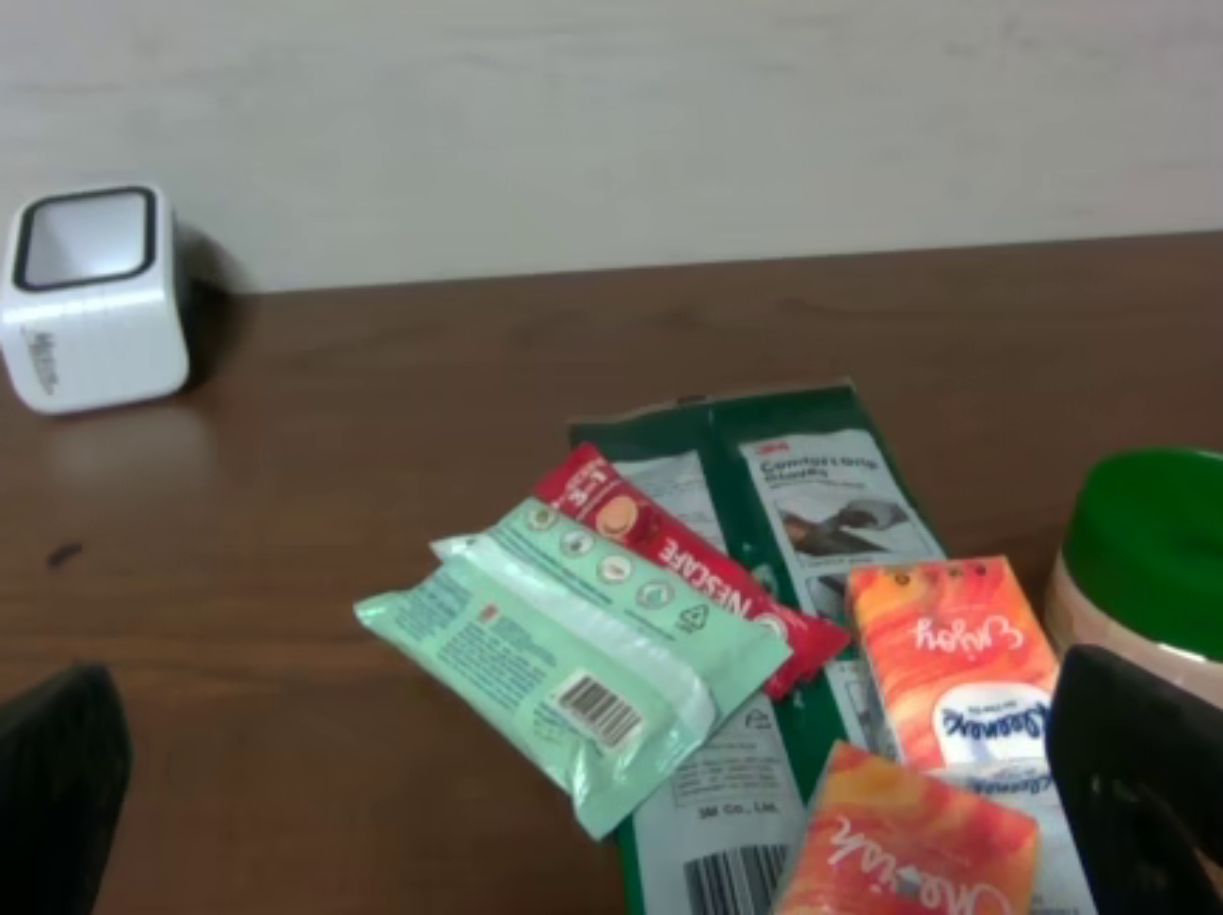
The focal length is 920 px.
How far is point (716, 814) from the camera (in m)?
0.255
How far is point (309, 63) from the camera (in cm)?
54.9
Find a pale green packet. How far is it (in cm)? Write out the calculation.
Position in the image: (588, 650)
Endpoints: (489, 720), (641, 557)
Size in pixels = √((641 - 489)² + (720 - 557)²) = 223 px
Physical size ≈ 7.7 cm
Depth = focal length × physical size / size in pixels = 920 × 7.7 / 223 = 31.8 cm
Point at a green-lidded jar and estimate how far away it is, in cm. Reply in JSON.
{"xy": [1210, 563], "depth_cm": 24.0}
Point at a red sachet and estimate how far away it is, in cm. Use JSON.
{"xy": [583, 489], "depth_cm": 38.2}
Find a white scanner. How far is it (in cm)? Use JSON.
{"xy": [91, 275], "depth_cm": 48.6}
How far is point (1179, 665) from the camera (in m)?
0.246
